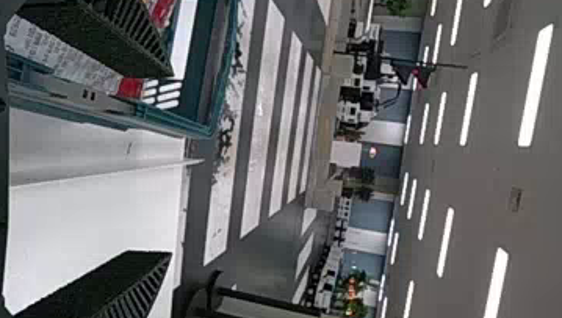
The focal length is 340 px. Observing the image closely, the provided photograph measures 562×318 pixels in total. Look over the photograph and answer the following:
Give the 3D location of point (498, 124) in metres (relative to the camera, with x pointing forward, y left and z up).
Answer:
(4.392, -2.891, 0.458)

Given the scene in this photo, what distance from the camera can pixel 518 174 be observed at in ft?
11.664

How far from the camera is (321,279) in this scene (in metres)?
9.555

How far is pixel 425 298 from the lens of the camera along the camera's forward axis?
671.5 cm

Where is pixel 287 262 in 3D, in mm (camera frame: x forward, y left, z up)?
(5826, -109, -1787)

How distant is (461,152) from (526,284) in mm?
3311

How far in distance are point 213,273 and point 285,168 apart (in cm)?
211.3

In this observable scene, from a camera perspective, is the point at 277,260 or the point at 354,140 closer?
the point at 277,260

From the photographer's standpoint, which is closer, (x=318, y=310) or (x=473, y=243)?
(x=318, y=310)

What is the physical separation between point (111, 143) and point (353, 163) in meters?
8.712

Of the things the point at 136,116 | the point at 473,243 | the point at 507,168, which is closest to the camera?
the point at 136,116

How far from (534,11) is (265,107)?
11.026 feet

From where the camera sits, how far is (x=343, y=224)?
46.621 feet

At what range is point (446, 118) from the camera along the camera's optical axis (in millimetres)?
7446

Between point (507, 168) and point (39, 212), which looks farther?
point (507, 168)

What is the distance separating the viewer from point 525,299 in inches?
118.92

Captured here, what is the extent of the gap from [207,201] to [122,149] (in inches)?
80.30

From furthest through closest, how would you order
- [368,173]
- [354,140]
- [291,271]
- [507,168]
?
[368,173], [354,140], [291,271], [507,168]

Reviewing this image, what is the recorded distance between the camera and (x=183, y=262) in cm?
223.1

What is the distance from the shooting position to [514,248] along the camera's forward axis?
338.7cm

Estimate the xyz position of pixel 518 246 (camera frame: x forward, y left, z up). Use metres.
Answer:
(3.298, -2.399, -0.886)

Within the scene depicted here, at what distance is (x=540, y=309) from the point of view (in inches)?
108.11

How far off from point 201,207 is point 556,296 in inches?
112.12
